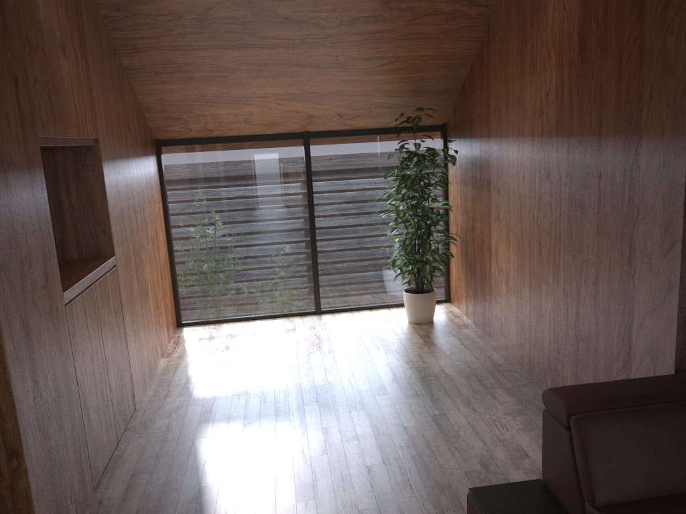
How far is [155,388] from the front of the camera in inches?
148

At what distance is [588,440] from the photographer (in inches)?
74.6

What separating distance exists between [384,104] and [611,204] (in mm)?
2388

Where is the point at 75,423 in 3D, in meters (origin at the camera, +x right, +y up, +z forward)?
(-1.16, -0.69, 2.49)

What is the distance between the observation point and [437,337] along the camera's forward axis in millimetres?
4406

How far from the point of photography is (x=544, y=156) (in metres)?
3.24

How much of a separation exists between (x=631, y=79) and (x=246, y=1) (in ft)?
7.17

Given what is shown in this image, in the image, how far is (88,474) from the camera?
261 cm

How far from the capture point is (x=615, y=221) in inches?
103

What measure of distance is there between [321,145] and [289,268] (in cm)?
107

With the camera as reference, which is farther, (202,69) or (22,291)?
(202,69)

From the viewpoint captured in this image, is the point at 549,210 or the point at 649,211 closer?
the point at 649,211

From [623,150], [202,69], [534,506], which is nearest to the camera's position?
[534,506]

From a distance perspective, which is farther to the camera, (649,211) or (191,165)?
(191,165)

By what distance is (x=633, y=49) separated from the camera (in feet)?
7.84

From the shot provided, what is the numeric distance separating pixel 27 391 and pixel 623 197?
8.02 feet

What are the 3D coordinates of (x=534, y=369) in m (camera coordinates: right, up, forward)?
(1.10, -0.66, 3.60)

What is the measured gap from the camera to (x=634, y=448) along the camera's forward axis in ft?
6.21

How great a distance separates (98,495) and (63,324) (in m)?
0.80

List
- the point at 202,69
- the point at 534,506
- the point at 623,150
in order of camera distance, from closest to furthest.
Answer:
the point at 534,506, the point at 623,150, the point at 202,69

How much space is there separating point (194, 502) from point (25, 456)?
0.77 meters

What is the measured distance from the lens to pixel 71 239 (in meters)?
3.25

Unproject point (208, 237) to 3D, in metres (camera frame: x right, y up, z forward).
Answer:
(-1.20, 0.19, 4.94)
